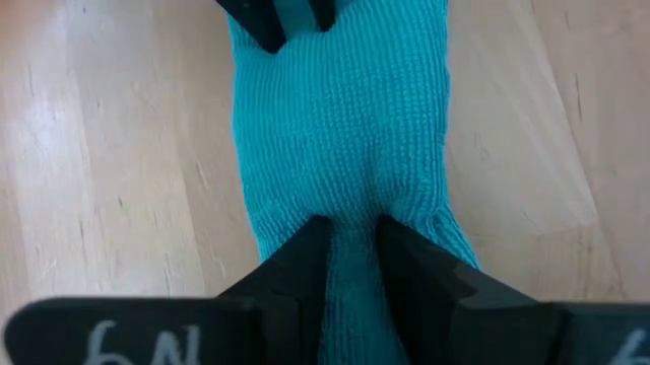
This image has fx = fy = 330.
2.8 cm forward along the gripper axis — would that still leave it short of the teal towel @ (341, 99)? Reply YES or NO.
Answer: NO
